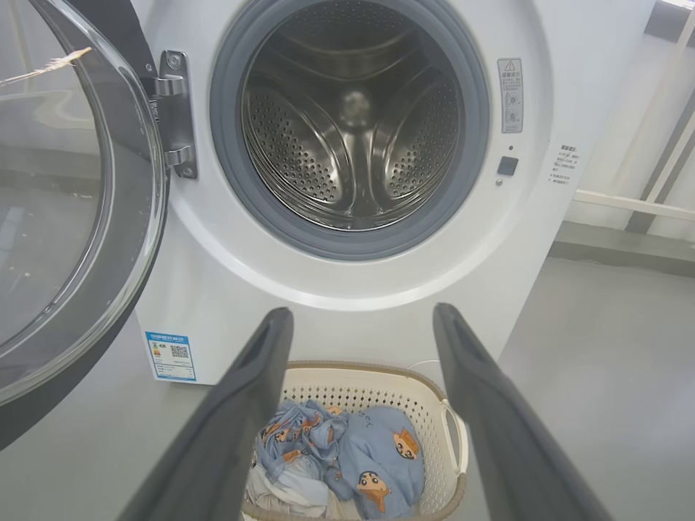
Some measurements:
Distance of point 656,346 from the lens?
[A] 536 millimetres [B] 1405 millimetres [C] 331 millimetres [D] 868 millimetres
D
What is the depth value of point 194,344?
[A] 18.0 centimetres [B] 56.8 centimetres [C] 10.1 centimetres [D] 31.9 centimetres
B
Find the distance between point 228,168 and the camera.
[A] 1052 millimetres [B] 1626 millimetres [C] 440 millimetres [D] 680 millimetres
C
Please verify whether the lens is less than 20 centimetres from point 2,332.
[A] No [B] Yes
A
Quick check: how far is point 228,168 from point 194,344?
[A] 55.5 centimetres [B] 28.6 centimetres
B
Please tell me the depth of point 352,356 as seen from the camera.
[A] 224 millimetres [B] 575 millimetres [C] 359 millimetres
B
